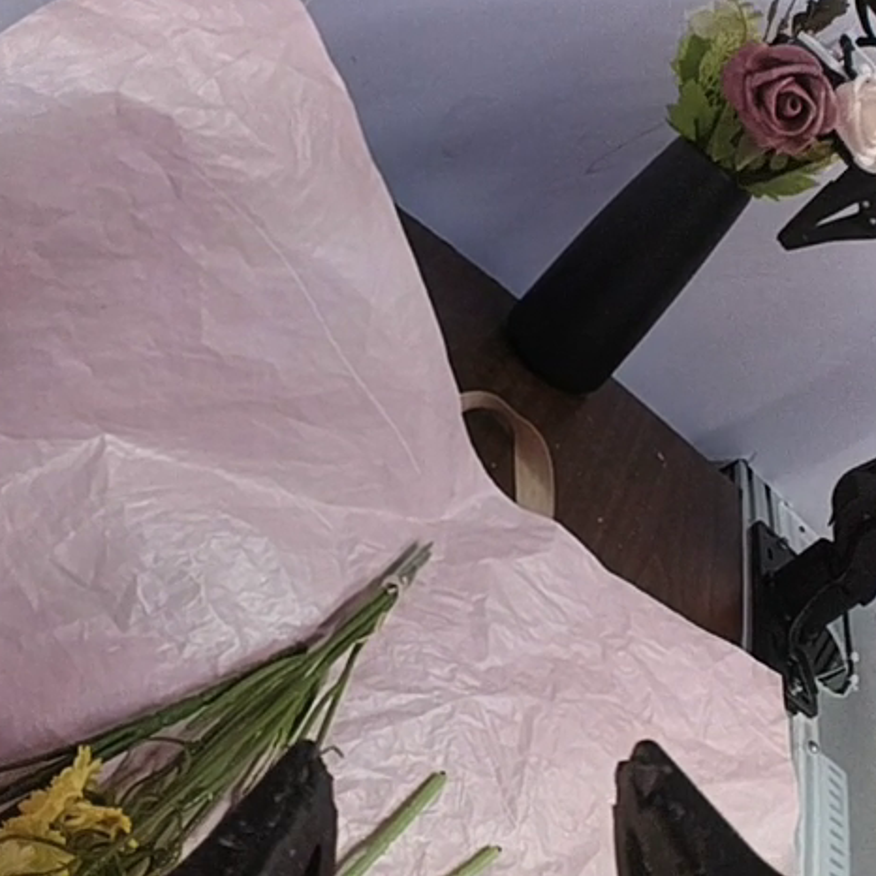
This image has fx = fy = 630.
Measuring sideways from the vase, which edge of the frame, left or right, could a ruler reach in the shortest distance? Right.
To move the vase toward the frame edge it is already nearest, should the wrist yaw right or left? Left.
